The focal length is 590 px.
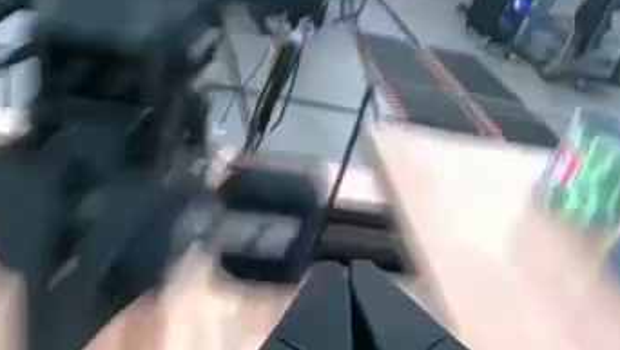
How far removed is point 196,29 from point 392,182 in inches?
6.90

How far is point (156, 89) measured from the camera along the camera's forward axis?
0.708 ft

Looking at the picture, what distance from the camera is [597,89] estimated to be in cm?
292.2

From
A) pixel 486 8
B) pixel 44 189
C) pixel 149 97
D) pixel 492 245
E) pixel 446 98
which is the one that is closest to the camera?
pixel 44 189

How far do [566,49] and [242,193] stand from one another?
3204 millimetres

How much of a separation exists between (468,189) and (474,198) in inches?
0.40

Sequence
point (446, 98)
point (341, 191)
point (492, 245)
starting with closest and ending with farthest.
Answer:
point (492, 245) → point (341, 191) → point (446, 98)

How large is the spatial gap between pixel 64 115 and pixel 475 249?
0.22 m

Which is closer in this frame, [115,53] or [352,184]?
[115,53]

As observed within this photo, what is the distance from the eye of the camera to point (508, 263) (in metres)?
0.32

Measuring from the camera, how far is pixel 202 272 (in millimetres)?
449

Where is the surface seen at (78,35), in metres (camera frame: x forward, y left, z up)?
(0.204, 0.082, 0.049)

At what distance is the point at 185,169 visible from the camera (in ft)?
0.72

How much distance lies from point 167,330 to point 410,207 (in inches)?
7.27

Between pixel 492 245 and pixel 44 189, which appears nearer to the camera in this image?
pixel 44 189

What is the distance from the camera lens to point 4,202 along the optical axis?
0.658ft

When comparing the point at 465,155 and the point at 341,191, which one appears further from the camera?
the point at 341,191

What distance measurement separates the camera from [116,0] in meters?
0.21

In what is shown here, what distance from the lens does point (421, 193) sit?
13.98 inches

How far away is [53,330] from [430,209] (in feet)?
0.74

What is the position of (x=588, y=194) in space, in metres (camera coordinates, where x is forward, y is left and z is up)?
(0.394, -0.180, -0.013)

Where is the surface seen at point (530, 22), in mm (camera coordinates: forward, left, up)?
(3165, -1141, 791)

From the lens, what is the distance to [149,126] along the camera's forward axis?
0.21 m
